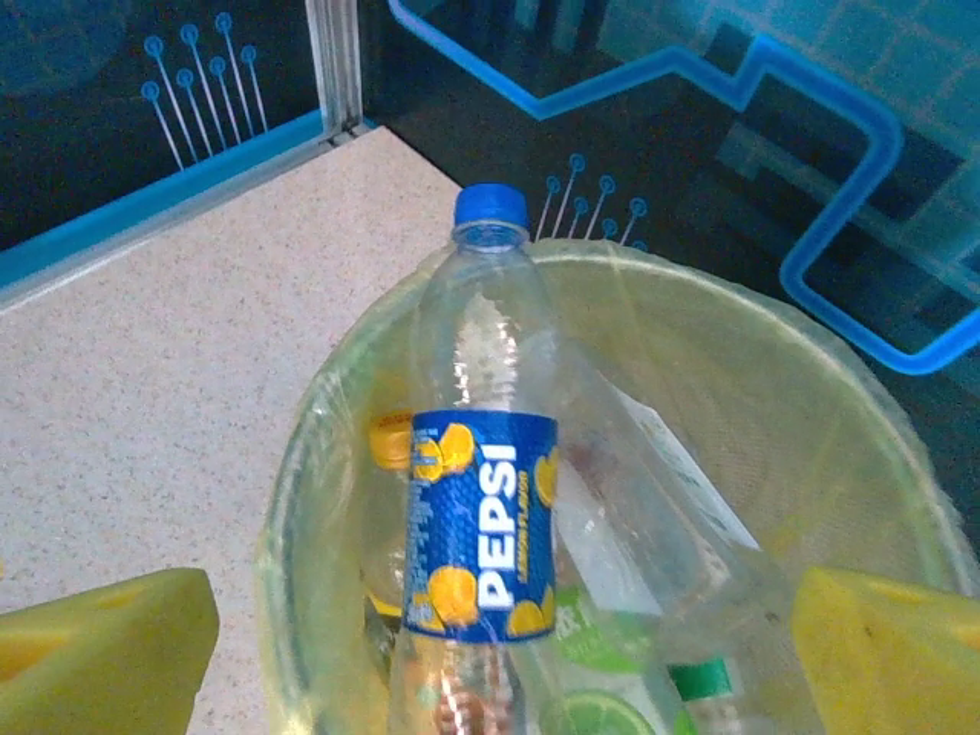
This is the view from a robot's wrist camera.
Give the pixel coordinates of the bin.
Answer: x=764, y=339
